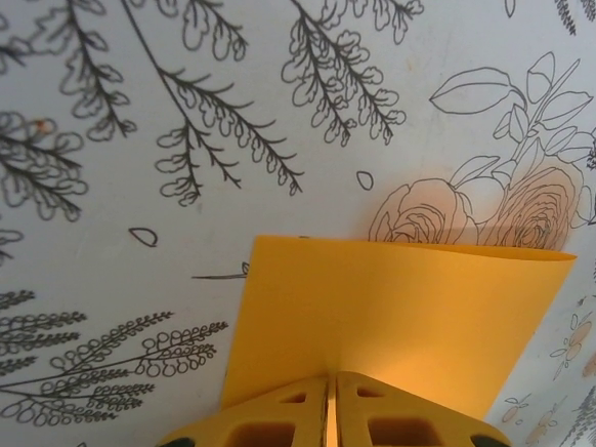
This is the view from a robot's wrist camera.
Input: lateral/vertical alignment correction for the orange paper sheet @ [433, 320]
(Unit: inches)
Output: 1.0 inches right and 0.5 inches up to line up with the orange paper sheet @ [433, 320].
